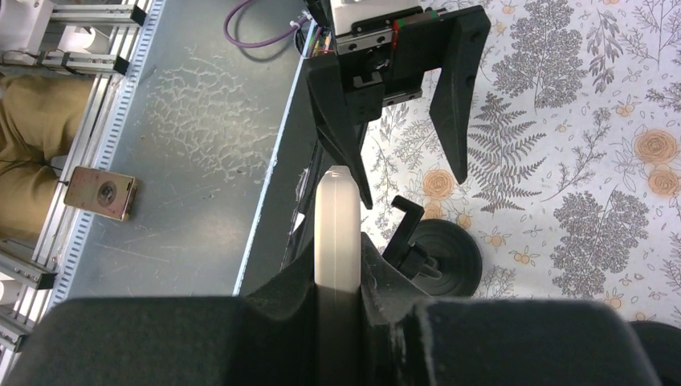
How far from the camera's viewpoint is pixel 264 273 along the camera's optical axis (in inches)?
19.69

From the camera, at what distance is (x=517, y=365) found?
3.0 centimetres

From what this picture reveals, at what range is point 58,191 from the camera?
67.6 centimetres

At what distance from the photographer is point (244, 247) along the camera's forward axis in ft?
1.702

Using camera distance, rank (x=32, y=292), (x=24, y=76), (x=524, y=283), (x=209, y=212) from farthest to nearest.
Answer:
(x=24, y=76)
(x=32, y=292)
(x=209, y=212)
(x=524, y=283)

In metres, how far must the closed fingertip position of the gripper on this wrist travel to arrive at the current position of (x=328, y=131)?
0.144

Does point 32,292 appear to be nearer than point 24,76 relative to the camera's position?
Yes

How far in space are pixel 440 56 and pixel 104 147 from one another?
66.2 cm

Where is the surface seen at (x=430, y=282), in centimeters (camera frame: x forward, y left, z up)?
(41.9, -10.5, -10.3)

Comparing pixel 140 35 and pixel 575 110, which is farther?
pixel 140 35

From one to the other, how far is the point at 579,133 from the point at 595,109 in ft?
0.109

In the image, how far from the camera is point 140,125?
25.03 inches

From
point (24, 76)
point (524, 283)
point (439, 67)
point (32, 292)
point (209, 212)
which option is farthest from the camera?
point (24, 76)

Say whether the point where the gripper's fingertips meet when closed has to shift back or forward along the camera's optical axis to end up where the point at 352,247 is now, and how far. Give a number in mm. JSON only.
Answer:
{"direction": "back", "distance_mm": 61}

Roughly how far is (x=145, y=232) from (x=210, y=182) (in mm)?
147

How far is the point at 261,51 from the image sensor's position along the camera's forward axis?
57.8cm

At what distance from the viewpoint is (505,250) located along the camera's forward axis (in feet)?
1.346

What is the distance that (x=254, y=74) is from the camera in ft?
1.877

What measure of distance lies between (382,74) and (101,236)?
604 mm

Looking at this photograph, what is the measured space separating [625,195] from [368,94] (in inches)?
12.71

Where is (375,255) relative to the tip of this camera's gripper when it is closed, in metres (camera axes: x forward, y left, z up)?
(-0.036, -0.011, -0.001)

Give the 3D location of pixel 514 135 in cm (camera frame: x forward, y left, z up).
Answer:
(43.0, -21.2, 7.6)

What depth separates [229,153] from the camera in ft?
1.833

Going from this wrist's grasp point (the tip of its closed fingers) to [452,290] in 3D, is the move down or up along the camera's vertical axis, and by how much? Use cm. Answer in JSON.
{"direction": "down", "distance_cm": 9.2}

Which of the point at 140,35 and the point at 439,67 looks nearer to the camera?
the point at 439,67

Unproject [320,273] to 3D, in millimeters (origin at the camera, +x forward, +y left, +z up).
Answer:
(88, 6, -19)

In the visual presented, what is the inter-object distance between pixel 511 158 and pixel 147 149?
1.945 feet
